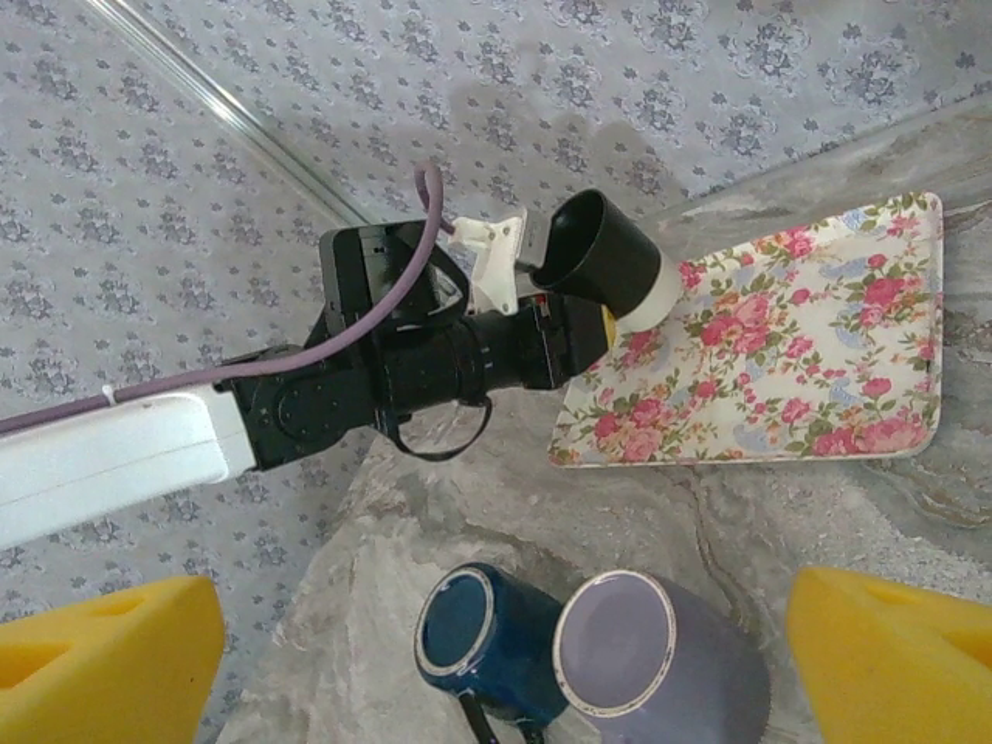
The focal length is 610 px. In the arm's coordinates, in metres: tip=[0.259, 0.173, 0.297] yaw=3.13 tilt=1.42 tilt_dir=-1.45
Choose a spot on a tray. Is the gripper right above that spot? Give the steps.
Tray: pixel (797, 347)
Going straight down, the gripper lands: below the picture
Gap right in the picture ≈ 0.054 m
Gap up in the picture ≈ 0.301 m
Picture right, in the arm's axes = (cos(yaw), sin(yaw)) = (cos(3.13), sin(3.13)) = (-1.000, 0.012)
Picture up, in the arm's axes = (-sin(yaw), cos(yaw)) = (-0.012, -1.000)
Move = gap right × picture right + gap up × picture up = 0.054 × (-1.000, 0.012) + 0.301 × (-0.012, -1.000) = (-0.058, -0.300) m
Goal = tip + move = (0.259, 0.173) + (-0.058, -0.300) = (0.201, -0.127) m
Length of the move = √((-0.058)² + (-0.300)²) = 0.306 m
Lined up (within 0.02 m)? 0.306 ≥ 0.02, so no
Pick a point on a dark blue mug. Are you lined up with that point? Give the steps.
Dark blue mug: pixel (484, 639)
Going straight down, the gripper lands: below the picture
Gap right in the picture ≈ -0.182 m
Gap up in the picture ≈ 0.143 m
Picture right, in the arm's axes = (cos(yaw), sin(yaw)) = (cos(3.13), sin(3.13)) = (-1.000, 0.012)
Picture up, in the arm's axes = (-sin(yaw), cos(yaw)) = (-0.012, -1.000)
Move = gap right × picture right + gap up × picture up = -0.182 × (-1.000, 0.012) + 0.143 × (-0.012, -1.000) = (0.180, -0.145) m
Goal = tip + move = (0.259, 0.173) + (0.180, -0.145) = (0.439, 0.028) m
Length of the move = √(0.180² + (-0.145)²) = 0.231 m
Lined up (within 0.02 m)? 0.231 ≥ 0.02, so no
